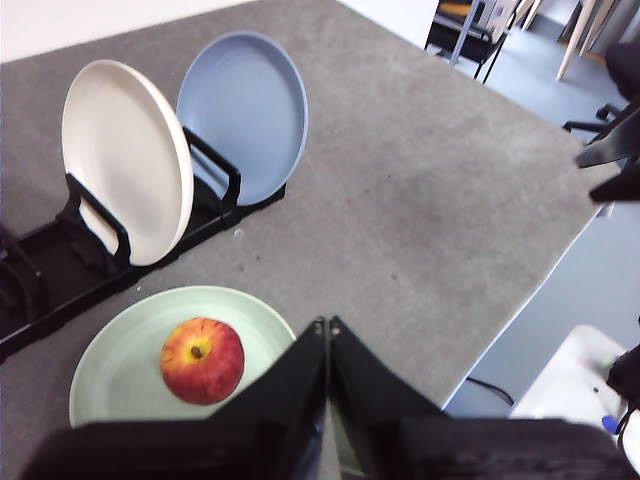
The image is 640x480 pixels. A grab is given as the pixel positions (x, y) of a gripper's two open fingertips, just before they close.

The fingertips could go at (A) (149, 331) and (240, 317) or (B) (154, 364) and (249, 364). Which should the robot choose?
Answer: B

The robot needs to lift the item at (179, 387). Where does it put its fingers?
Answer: [[149, 377], [256, 355]]

